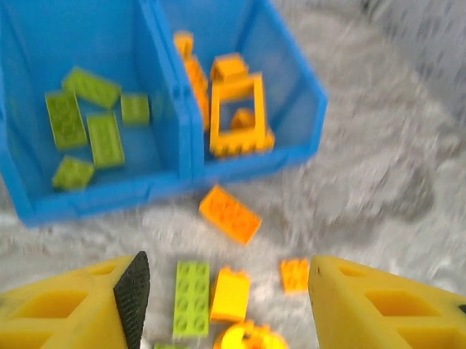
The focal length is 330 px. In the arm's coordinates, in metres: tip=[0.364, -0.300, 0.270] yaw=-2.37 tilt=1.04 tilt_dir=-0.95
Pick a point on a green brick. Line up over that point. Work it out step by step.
Green brick: at (192, 300)
Going straight down, the gripper lands at: (159, 330)
Offset right in the image ≈ 0.026 m
Offset up in the image ≈ 0.024 m
Image right, in the arm's axes = (cos(yaw), sin(yaw)) = (cos(-2.37), sin(-2.37)) = (-0.717, -0.697)
Image up, in the arm's axes = (-sin(yaw), cos(yaw)) = (0.697, -0.717)
Move = offset right × image right + offset up × image up = 0.026 × (-0.717, -0.697) + 0.024 × (0.697, -0.717) = (-0.002, -0.035) m
New position = tip + move = (0.364, -0.300) + (-0.002, -0.035) = (0.362, -0.335) m
Distance to move = √((-0.002)² + (-0.035)²) = 0.035 m
Lined up already (within 0.02 m)? 0.035 ≥ 0.02, so no
